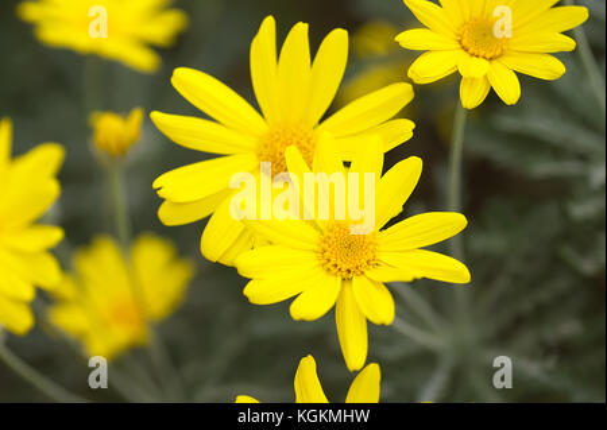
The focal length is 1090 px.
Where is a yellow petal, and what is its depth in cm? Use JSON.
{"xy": [203, 134], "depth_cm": 20.8}
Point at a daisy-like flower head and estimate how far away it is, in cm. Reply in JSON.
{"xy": [267, 132], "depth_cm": 21.4}
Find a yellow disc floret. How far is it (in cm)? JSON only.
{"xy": [345, 251], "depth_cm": 19.7}
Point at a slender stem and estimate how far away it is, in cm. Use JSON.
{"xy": [456, 198], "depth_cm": 23.1}
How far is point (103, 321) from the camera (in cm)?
28.6
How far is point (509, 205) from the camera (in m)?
0.263
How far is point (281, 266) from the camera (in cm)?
19.3
